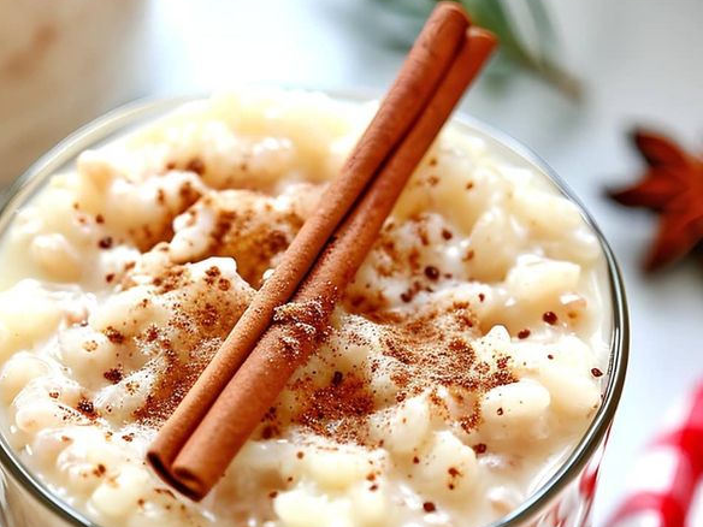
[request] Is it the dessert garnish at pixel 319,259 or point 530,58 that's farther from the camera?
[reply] point 530,58
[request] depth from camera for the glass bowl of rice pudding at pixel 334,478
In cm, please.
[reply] 31.5
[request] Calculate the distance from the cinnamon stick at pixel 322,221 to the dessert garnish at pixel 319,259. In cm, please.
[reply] 0.6
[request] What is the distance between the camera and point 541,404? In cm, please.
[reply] 32.5
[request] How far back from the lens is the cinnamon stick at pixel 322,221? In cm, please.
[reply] 34.5
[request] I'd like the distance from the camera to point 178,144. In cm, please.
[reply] 36.1
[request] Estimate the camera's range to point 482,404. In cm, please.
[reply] 32.9
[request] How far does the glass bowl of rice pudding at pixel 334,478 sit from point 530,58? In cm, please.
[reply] 16.3
